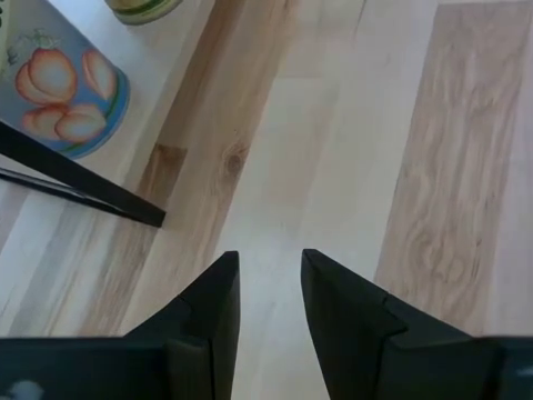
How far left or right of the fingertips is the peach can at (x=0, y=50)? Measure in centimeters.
left: 10.7 cm
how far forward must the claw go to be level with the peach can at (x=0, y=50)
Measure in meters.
0.061 m
